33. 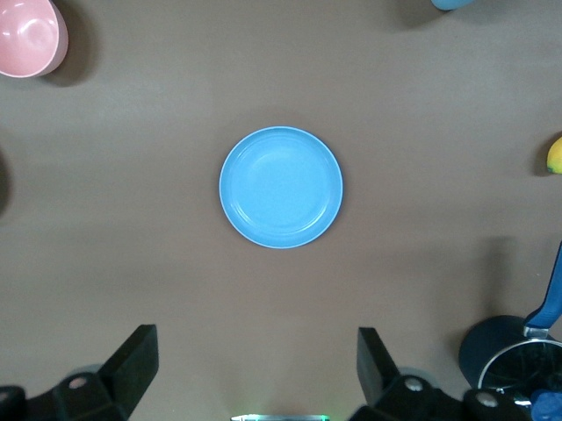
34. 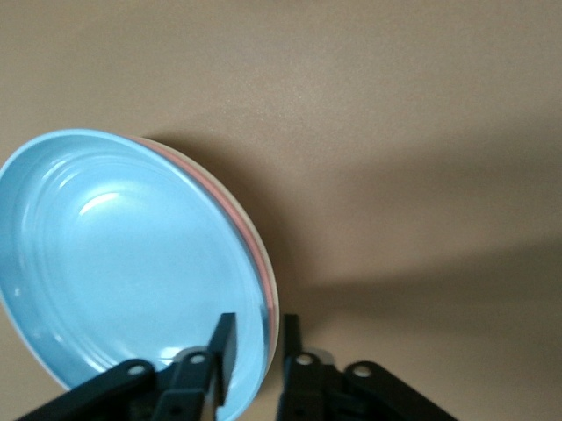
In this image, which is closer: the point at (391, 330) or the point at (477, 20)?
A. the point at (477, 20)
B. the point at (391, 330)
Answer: A.
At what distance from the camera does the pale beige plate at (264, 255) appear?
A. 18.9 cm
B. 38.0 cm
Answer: A.
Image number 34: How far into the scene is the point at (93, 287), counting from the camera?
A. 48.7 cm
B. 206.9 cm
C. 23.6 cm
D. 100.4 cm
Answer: C.
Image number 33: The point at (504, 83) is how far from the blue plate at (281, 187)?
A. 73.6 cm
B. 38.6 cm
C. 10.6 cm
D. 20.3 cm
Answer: B.
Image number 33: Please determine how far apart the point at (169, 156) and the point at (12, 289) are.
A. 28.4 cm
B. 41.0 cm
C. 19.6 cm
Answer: B.
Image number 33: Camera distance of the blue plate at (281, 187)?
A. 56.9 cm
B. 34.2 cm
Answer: A.
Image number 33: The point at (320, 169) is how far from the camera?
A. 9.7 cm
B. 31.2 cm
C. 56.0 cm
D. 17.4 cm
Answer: C.
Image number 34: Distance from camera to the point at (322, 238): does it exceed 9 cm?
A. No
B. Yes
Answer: B.
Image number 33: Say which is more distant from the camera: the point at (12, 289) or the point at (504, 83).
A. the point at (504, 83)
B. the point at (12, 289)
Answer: B.
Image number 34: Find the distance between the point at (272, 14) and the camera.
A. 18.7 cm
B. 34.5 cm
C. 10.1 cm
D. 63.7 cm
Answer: A.
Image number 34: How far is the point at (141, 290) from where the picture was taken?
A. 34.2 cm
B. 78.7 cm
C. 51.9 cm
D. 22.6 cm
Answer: D.
